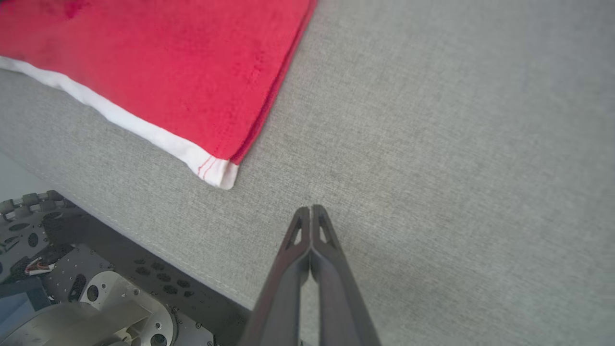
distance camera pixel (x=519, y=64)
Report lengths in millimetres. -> 111 millimetres.
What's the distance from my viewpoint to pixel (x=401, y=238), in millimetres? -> 115 millimetres.
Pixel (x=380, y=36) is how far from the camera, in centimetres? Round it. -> 12 centimetres.
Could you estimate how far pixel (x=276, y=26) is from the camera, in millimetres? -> 123 millimetres.
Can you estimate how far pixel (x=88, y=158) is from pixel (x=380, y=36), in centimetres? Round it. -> 18 centimetres.
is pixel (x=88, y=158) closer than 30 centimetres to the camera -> Yes.
